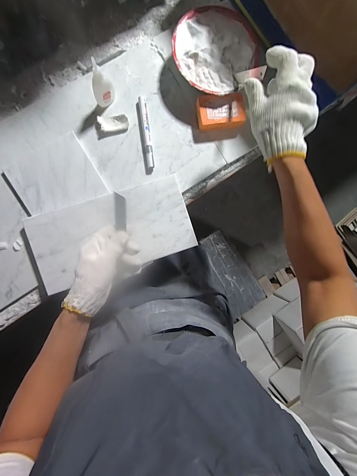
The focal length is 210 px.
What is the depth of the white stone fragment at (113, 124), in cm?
42.4
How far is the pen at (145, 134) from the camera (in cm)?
42.9
